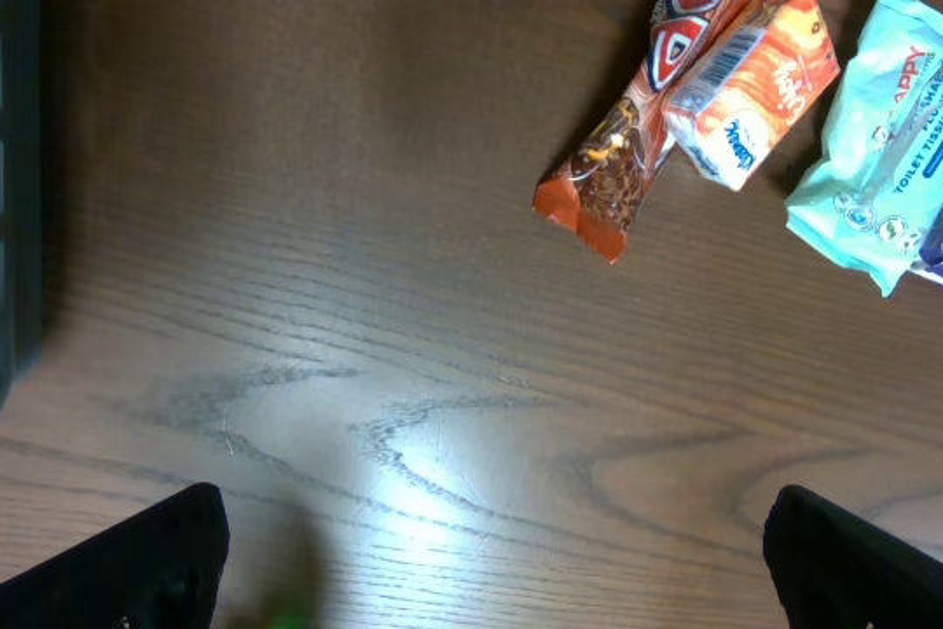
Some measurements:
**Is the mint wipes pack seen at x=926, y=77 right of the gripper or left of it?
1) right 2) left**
1)

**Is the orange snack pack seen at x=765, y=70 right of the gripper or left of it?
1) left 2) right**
2)

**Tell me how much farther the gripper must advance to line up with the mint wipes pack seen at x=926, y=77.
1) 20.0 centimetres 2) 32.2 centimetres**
1)

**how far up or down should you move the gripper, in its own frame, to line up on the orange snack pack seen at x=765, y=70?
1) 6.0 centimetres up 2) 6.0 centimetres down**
1)

